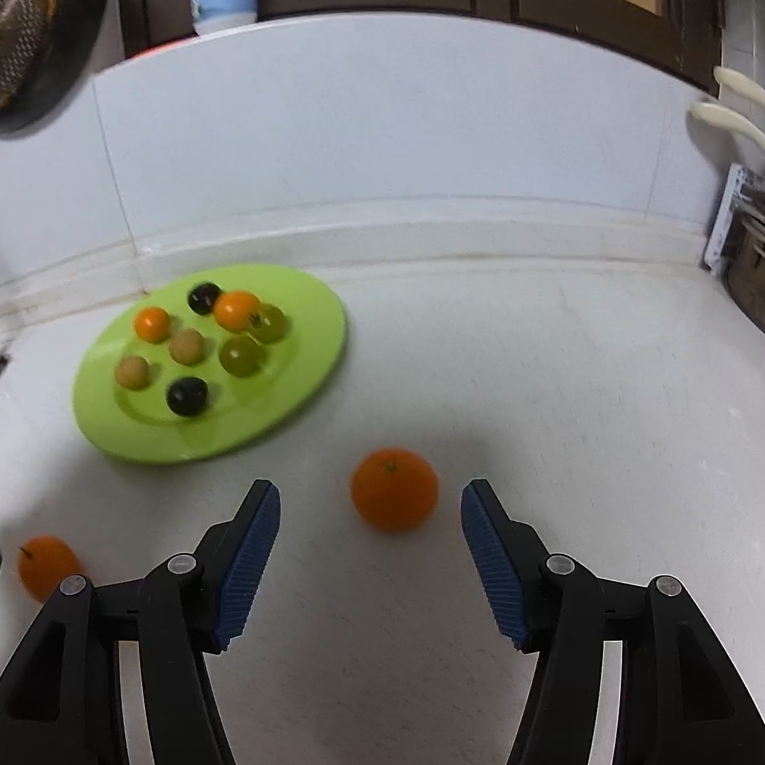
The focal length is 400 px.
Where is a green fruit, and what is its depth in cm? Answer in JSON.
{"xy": [241, 355], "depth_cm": 24.8}
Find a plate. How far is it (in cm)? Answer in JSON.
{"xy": [127, 425], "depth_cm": 22.3}
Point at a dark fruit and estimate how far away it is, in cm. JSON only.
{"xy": [188, 395], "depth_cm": 22.4}
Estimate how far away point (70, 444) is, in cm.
22.5
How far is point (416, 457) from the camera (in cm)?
18.0
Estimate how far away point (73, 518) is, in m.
0.183
